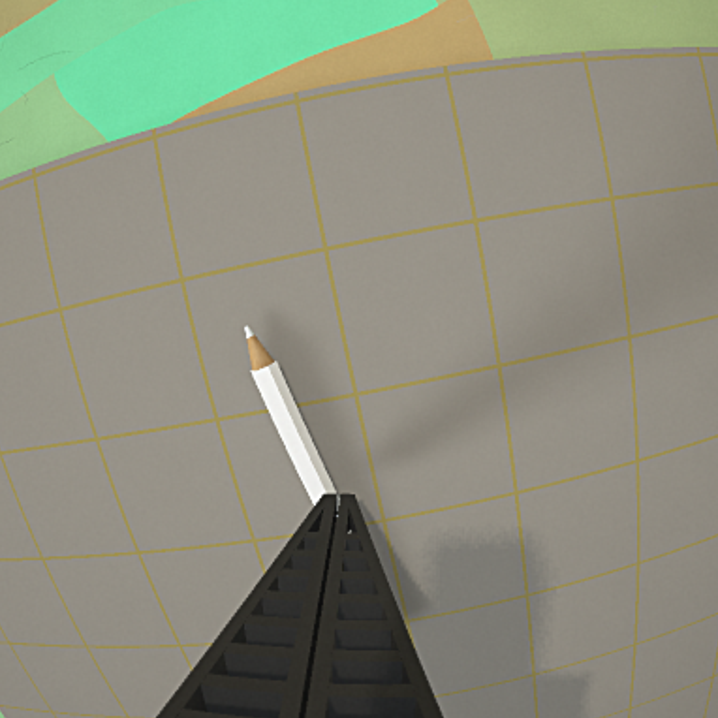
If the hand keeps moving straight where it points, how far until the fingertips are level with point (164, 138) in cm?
Something like 0.8 centimeters.

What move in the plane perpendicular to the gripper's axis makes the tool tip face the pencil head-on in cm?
Approximately 1.2 centimeters left and 2.2 centimeters up.

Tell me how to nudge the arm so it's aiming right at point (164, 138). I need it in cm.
Slide 4.5 centimeters left and 9.5 centimeters up.

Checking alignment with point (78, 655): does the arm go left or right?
Left, as far as I can tell.

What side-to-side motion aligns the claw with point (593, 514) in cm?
For point (593, 514): 7.5 centimeters right.

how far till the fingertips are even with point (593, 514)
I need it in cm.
1.1 centimeters forward.

